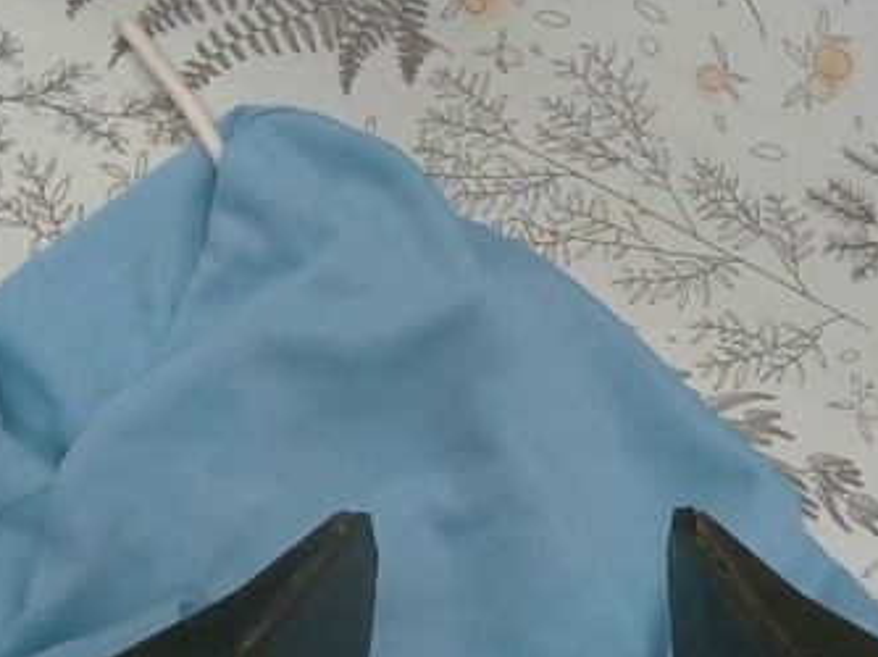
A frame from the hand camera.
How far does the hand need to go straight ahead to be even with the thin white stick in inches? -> 7.2 inches
